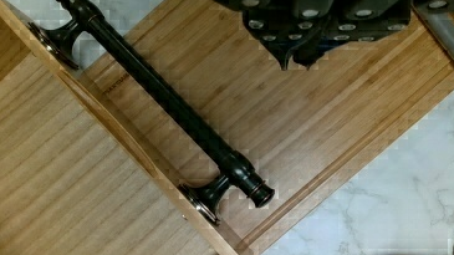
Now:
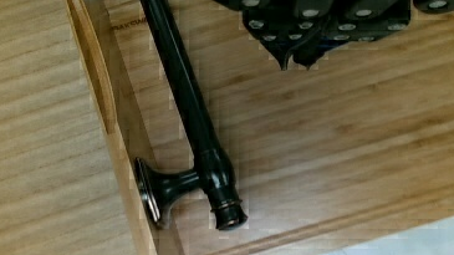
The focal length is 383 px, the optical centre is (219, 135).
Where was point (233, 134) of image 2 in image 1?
[233, 134]
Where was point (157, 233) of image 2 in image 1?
[218, 228]
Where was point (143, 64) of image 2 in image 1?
[141, 110]
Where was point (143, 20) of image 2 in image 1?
[125, 76]
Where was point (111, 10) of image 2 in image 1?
[96, 79]
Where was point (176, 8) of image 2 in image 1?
[147, 55]
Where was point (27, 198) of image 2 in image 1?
[103, 249]
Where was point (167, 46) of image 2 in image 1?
[160, 93]
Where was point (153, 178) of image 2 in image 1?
[197, 192]
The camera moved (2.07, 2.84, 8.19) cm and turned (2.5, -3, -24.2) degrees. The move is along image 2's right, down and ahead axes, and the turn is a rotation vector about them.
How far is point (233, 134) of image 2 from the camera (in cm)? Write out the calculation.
In image 1: (233, 134)
Lens distortion: small
Without the rotation = (233, 134) rotated by (-2.5, 3, 24.2) degrees = (248, 160)
Shift in y = 160 − 134 = 26 px
Pixels from centre = 160 − 135 = 25 px
Depth = (focal length × move down − pixels from centre × move ahead) ÷ shift = (383 × 2.84 − 25 × 8.19) ÷ 26 = (1087.72 − 204.75) ÷ 26 = 882.97 ÷ 26 = 34.0 cm
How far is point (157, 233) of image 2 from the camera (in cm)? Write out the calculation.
In image 1: (218, 228)
Lens distortion: small
Without the rotation = (218, 228) rotated by (-2.5, 3, 24.2) degrees = (196, 241)
Shift in x = 196 − 157 = 39 px
Pixels from centre = 196 − 219 = -23 px
Depth = (focal length × move right − pixels from centre × move ahead) ÷ shift = (383 × 2.07 − (-23) × 8.19) ÷ 39 = (792.81 − (-188.37)) ÷ 39 = 981.18 ÷ 39 = 25.2 cm
